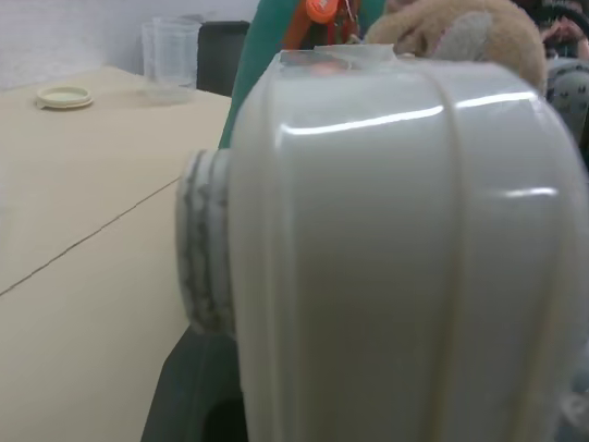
- camera distance difference the surface at (12, 305) vs the white box near (406, 278) (centimetres): 25.2
- the surface at (493, 388) distance to camera (centimetres): 5.5
- sensor-to-surface at (431, 238) distance (centimetres): 5.2
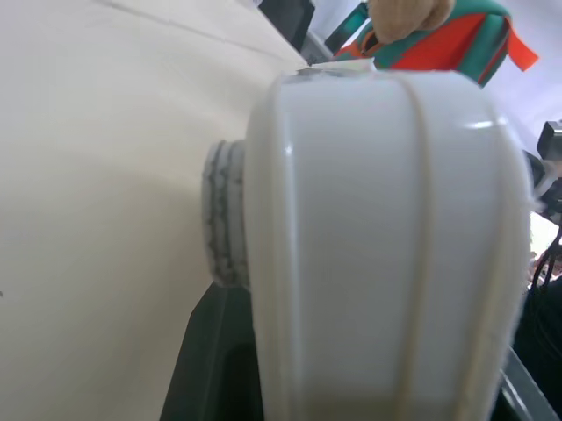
- the surface at (433, 35) distance to camera (centimetres): 41.3
- sensor-to-box near (377, 246) distance (centimetres): 5.0
